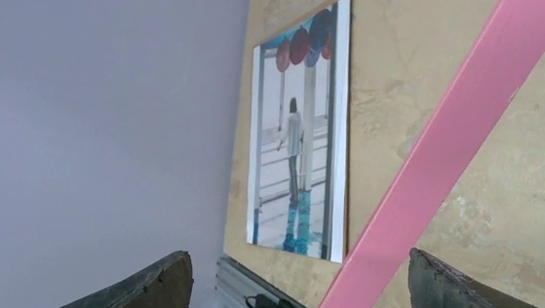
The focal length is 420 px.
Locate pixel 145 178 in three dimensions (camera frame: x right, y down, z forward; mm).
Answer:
(-255, 52, 878)

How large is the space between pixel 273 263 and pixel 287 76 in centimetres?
33.9

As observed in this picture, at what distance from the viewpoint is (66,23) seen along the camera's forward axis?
0.792m

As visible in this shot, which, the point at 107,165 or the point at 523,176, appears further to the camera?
the point at 107,165

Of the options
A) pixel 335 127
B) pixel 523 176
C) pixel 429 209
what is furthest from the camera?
pixel 335 127

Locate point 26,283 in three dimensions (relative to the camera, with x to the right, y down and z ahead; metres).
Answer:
(-0.448, 0.237, 0.786)

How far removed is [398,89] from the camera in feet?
1.769

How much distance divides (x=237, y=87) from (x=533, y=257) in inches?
28.02

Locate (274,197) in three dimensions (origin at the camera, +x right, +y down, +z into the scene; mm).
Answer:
(5, 80, 771)

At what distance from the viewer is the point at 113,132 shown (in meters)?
0.841

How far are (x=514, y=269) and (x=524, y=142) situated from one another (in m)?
0.123

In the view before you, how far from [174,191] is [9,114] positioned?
1.048ft

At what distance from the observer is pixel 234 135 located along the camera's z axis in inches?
37.87

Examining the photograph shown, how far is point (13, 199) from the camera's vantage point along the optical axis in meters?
0.769

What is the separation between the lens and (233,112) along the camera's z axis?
959 mm

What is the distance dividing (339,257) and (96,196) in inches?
19.68

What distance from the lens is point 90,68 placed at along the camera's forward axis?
814 mm

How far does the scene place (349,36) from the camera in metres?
0.632

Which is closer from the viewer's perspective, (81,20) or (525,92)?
(525,92)

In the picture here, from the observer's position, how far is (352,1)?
63.5cm

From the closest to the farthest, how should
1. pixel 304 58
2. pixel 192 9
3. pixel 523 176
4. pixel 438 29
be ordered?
pixel 523 176 → pixel 438 29 → pixel 304 58 → pixel 192 9

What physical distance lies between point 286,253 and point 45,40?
56.1 cm
